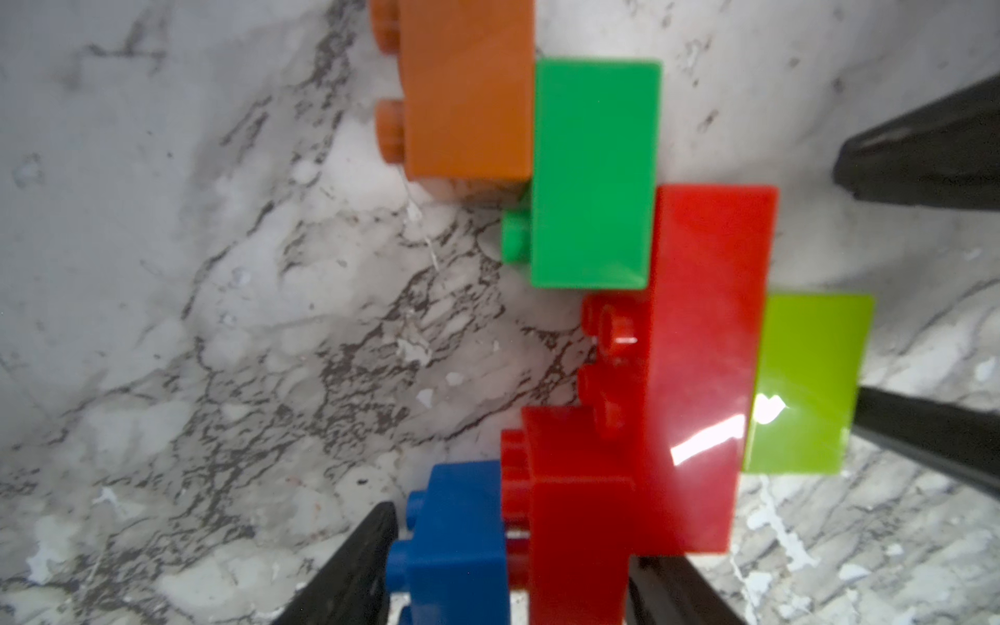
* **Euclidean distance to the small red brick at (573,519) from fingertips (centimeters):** 4
